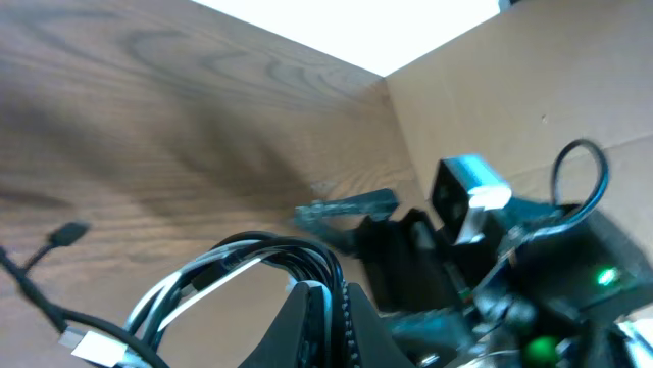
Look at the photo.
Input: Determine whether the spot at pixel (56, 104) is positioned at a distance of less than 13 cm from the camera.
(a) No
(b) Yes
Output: (a) No
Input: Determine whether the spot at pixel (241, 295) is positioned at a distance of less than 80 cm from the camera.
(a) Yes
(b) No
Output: (a) Yes
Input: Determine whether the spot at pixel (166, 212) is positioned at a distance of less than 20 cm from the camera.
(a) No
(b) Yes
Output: (a) No
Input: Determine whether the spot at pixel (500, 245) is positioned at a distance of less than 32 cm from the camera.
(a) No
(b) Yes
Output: (b) Yes
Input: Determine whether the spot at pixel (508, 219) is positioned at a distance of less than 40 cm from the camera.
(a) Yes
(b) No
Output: (a) Yes
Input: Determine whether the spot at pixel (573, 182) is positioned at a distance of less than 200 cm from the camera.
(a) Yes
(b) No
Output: (a) Yes
